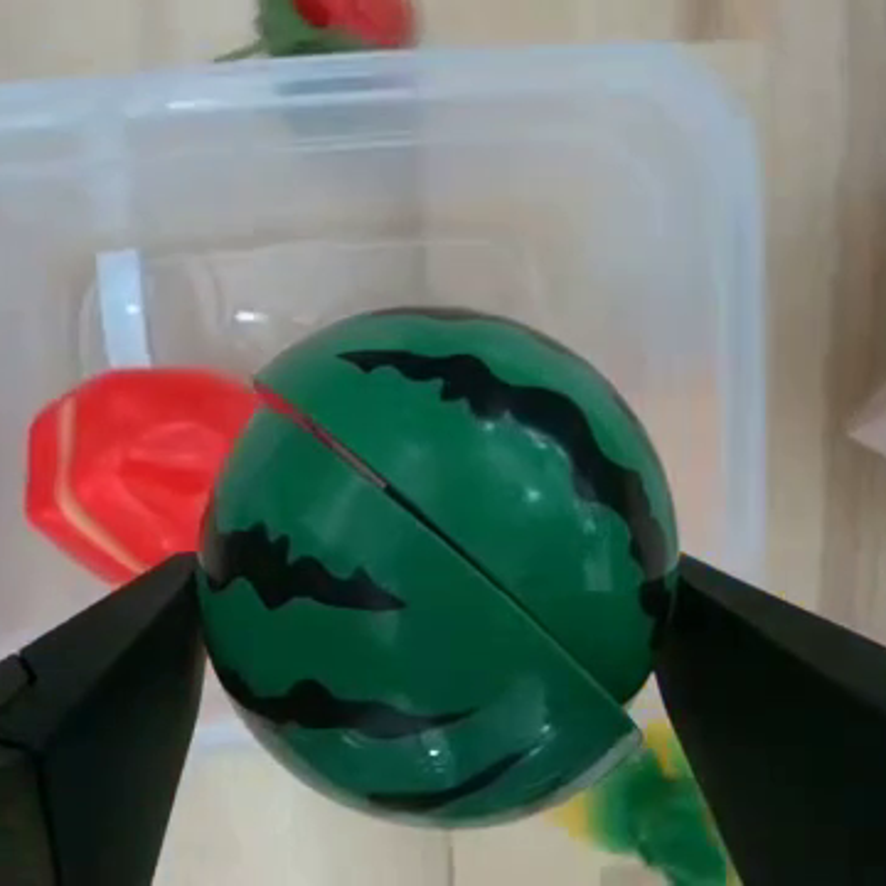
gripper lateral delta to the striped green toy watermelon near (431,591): left 0.004 meters
